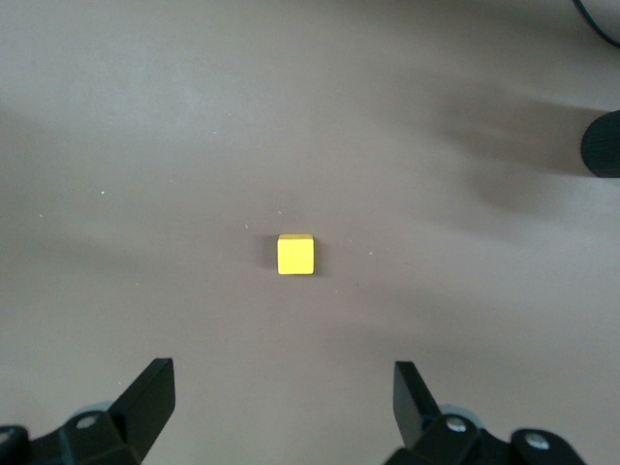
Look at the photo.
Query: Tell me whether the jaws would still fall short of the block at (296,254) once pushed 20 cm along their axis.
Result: yes
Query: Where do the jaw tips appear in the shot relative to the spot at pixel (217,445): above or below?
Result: above
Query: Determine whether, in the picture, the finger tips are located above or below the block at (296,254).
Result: below
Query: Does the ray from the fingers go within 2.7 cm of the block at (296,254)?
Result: yes
